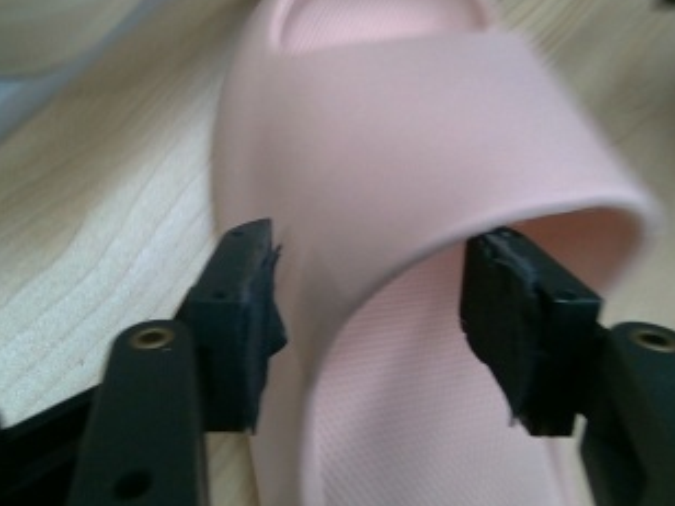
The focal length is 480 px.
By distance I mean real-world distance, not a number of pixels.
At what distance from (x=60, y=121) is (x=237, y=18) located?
0.254 feet

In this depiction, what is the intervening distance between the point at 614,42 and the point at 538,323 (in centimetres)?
24.2

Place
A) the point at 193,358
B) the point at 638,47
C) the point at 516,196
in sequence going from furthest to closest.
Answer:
1. the point at 638,47
2. the point at 516,196
3. the point at 193,358

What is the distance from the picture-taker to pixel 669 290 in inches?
8.44

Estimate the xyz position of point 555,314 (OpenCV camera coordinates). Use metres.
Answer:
(0.033, 0.009, 0.074)

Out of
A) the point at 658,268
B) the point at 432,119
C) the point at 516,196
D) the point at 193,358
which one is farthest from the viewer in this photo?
the point at 658,268

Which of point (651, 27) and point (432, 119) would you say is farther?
point (651, 27)

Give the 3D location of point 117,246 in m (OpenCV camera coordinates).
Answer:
(-0.068, -0.002, 0.145)

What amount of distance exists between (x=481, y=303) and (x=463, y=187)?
2.3 centimetres

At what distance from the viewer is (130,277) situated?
144mm

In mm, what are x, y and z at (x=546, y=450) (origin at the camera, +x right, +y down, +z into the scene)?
(75, 71, 172)

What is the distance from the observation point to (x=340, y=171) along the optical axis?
121 mm

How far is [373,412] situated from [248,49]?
12.5 cm

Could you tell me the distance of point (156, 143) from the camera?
0.518 feet

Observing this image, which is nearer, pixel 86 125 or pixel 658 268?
pixel 86 125

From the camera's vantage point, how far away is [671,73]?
0.26 m

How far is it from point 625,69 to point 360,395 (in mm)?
222

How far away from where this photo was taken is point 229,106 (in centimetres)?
16.0

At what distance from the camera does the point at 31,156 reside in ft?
0.47

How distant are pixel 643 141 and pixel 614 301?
89 mm

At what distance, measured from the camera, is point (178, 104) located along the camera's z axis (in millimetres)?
165

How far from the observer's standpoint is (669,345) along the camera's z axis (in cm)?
7.0

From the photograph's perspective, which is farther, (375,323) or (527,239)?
(375,323)
